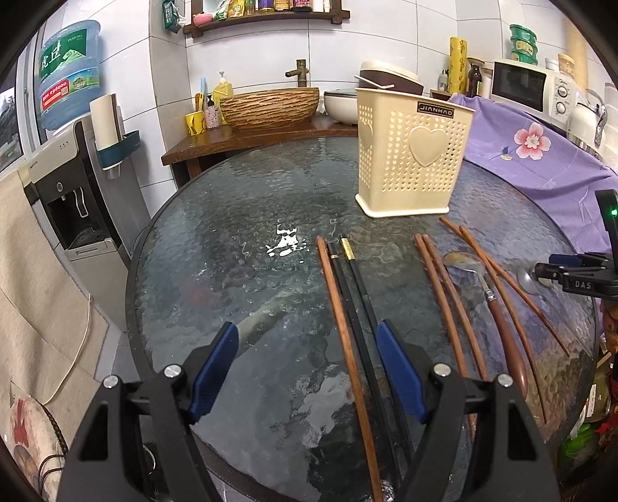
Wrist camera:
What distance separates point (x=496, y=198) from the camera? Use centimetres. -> Approx. 35.1 centimetres
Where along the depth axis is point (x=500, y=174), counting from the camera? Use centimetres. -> Approx. 54.0 centimetres
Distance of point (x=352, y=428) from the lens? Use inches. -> Approx. 4.8 inches
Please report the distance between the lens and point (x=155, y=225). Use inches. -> Approx. 12.3 inches
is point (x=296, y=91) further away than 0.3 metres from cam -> Yes
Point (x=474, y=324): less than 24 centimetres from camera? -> Yes
